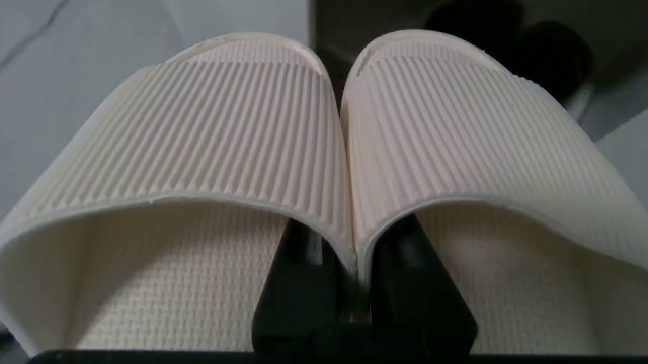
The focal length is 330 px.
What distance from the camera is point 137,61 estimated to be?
0.978m

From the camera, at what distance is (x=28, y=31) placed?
3.467ft

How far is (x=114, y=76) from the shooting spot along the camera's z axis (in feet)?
3.145

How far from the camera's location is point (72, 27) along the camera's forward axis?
1057 millimetres

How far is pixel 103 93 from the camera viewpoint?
3.060ft

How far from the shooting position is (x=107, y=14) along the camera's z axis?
1.073 m

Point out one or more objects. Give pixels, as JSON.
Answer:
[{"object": "white slippers", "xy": [344, 152]}]

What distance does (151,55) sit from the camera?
98.4 cm

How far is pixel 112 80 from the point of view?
95.2 cm
